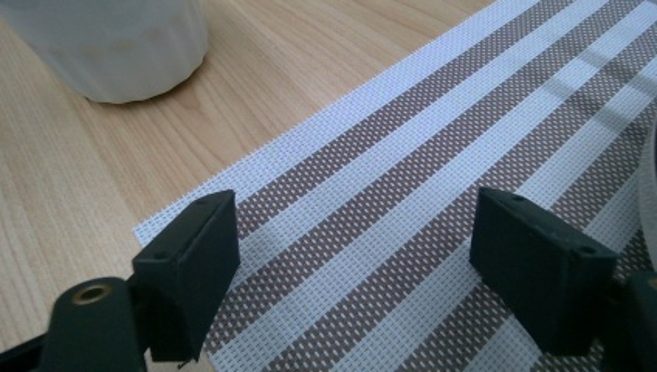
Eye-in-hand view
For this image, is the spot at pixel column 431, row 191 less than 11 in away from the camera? Yep.
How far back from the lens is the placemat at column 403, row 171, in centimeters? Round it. 12 cm.
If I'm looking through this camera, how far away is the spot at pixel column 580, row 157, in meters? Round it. 0.12 m.
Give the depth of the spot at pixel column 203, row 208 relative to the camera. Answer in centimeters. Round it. 8 cm.
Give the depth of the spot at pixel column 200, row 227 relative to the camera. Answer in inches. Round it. 3 in.
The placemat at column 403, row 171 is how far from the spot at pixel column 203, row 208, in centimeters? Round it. 7 cm.
